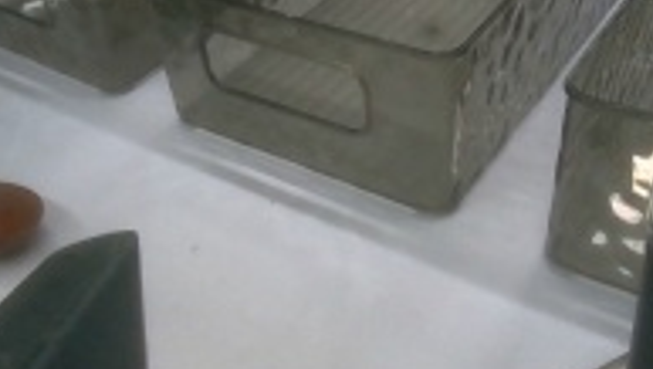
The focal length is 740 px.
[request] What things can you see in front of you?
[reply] I can see translucent grey plastic bins and part of a rounded reddish-brown object on a white surface, with a dark gripper finger at the lower left.
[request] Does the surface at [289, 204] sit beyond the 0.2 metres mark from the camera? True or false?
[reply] true
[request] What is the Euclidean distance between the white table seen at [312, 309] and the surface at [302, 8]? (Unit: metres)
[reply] 0.216 metres
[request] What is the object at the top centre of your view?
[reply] A translucent grey plastic bin
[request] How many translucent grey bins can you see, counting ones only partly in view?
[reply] Three
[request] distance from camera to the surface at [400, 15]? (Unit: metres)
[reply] Close to 0.424 metres.
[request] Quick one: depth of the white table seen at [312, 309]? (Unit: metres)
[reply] That's 0.271 metres.
